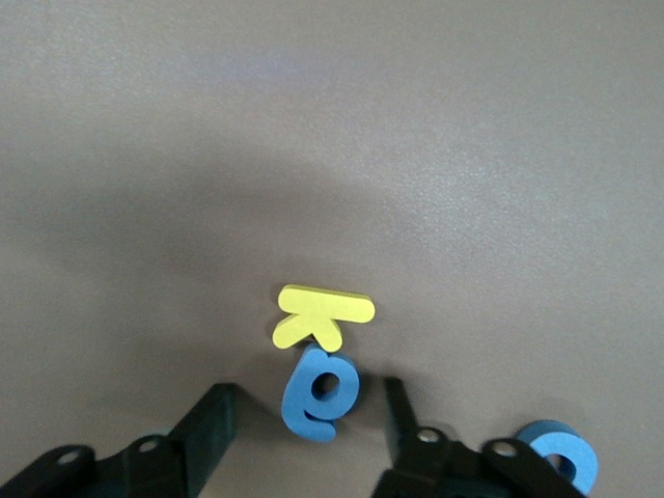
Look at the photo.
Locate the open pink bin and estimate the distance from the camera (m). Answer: not in frame
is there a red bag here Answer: nope
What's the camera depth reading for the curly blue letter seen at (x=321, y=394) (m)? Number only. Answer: 0.149
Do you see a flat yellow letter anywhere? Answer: yep
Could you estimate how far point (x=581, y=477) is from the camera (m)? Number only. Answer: 0.150
